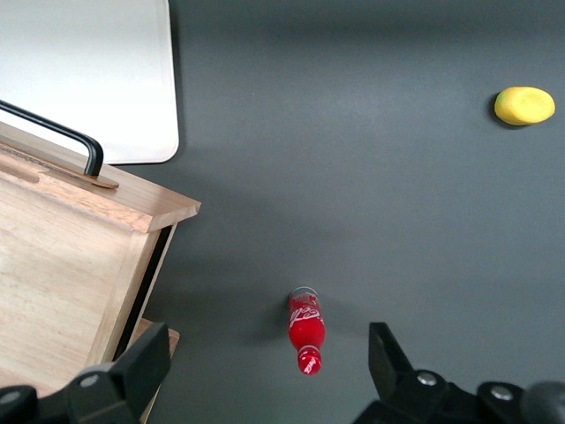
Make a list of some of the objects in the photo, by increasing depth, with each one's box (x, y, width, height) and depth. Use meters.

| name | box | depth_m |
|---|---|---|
| wooden box | [0, 123, 200, 274] | 0.358 |
| red soda bottle | [289, 287, 37, 88] | 0.460 |
| yellow lemon | [494, 87, 61, 38] | 0.506 |
| white rectangular board | [0, 0, 178, 164] | 0.530 |

